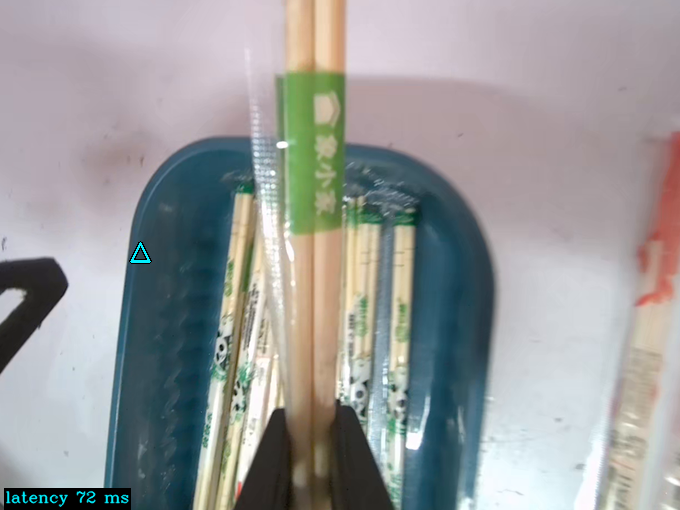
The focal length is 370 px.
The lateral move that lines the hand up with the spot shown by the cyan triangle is 4 inches left.
